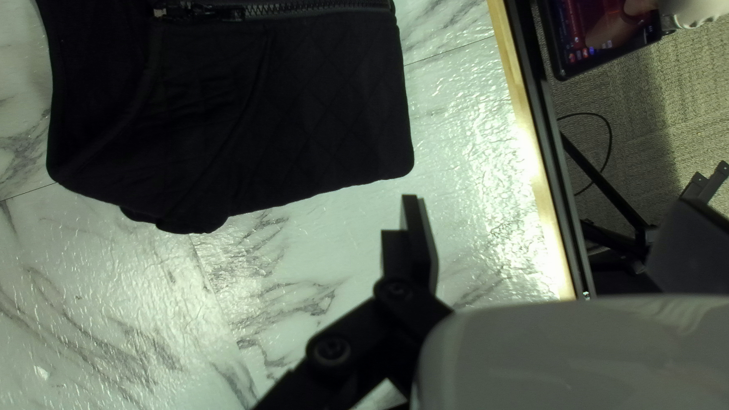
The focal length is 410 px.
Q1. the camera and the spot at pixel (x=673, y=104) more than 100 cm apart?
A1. yep

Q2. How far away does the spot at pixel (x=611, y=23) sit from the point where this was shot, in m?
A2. approximately 0.346 m

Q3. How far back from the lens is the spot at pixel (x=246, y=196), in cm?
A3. approximately 33.2 cm

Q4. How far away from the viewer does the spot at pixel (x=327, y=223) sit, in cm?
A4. approximately 37.0 cm

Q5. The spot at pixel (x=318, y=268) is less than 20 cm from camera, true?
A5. nope

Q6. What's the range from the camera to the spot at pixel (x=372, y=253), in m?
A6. approximately 0.380 m

